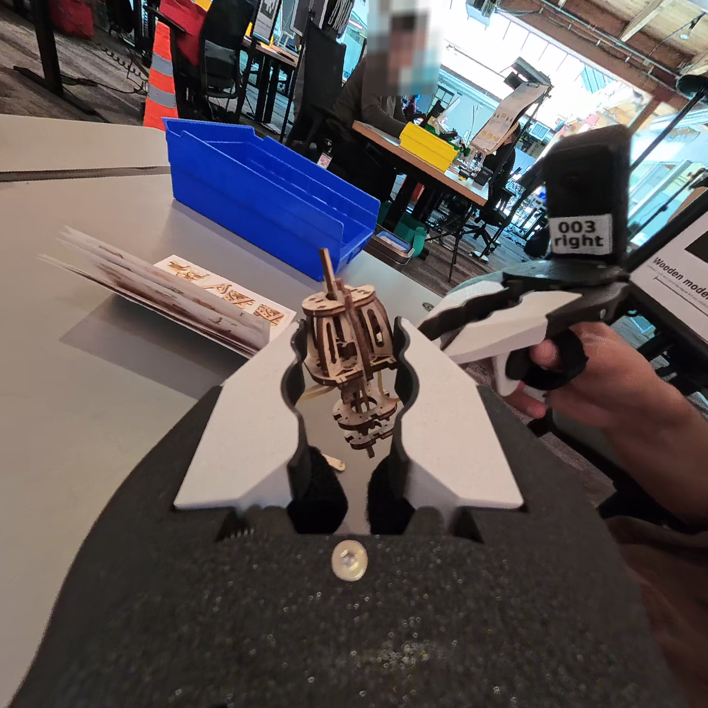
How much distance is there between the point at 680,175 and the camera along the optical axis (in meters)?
4.489

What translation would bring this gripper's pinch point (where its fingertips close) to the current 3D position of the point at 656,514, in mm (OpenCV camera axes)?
(293, 170, 135)

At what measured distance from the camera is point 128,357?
10.04 inches

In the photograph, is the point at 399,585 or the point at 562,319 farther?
the point at 562,319

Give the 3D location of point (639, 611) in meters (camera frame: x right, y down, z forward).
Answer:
(0.045, 0.041, 0.047)

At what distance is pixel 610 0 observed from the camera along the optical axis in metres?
4.180

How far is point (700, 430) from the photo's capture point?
0.225 m

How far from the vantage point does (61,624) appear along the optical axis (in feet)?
0.150

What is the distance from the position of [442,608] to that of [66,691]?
5.1 centimetres

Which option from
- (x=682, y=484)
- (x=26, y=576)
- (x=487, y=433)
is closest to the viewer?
(x=487, y=433)

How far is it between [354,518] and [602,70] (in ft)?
24.953

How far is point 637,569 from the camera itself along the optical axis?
0.860ft

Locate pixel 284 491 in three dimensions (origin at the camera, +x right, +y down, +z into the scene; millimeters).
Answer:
(-16, 32, 69)

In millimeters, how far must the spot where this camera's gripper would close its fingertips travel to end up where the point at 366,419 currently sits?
49

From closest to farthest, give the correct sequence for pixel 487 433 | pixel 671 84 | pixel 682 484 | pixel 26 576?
1. pixel 487 433
2. pixel 26 576
3. pixel 682 484
4. pixel 671 84

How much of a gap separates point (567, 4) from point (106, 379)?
765.2 cm

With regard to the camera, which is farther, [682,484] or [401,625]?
[682,484]

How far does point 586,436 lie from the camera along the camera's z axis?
1.110 ft

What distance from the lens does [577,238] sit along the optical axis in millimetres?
216

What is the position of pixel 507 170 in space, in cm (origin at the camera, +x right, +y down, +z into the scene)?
(161.2, -192.5, 311.1)

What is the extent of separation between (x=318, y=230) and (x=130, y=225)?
23.8 centimetres

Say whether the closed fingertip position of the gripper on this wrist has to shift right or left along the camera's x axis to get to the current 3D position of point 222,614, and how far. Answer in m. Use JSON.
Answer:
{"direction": "left", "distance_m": 0.019}

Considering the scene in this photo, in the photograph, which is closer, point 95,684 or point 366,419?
point 95,684

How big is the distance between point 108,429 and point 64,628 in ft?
0.696

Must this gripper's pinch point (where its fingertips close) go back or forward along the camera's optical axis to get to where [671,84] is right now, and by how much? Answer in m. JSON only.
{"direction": "forward", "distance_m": 4.480}

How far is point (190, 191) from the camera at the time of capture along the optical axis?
1.465 feet

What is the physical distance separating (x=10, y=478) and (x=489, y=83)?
270.91 inches
